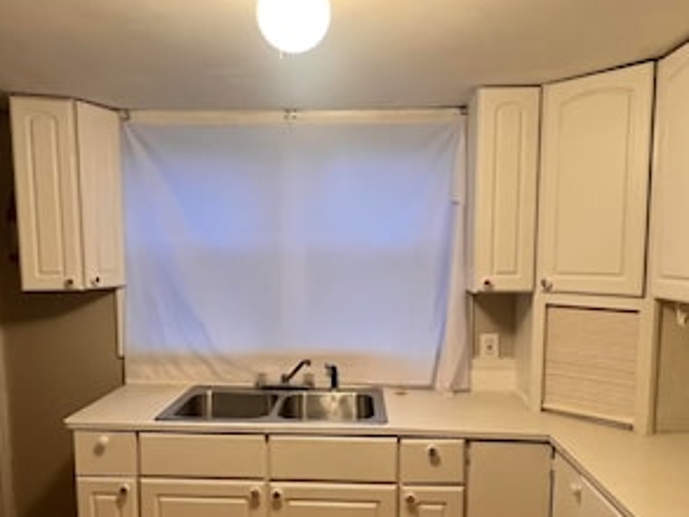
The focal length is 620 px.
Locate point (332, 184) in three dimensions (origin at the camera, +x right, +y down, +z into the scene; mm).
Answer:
(-56, -308, 2777)

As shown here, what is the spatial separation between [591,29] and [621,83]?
420 mm

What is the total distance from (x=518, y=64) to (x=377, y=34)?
0.59m

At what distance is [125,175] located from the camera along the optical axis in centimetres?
281

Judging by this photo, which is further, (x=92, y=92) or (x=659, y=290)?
(x=92, y=92)

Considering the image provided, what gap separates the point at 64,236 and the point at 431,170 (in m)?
1.56

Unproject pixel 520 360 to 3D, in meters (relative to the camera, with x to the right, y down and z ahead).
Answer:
(0.76, 0.46, 2.69)

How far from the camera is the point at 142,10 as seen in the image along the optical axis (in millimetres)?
1711

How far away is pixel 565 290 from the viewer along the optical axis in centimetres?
237

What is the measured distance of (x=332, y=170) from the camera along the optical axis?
278 cm

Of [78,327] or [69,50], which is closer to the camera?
[69,50]

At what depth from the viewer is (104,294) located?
9.34ft

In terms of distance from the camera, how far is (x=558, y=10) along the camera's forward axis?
1.75m

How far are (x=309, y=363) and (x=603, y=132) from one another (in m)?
1.47

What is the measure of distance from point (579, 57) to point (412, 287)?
1.11m

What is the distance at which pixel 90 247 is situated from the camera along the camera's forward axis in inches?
103

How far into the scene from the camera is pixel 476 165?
2.53 metres

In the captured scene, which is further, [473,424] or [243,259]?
[243,259]

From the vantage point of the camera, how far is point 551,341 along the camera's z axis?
2.42 meters

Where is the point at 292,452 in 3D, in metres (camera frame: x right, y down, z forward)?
(-0.19, 0.71, 2.19)

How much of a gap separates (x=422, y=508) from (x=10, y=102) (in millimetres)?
2235
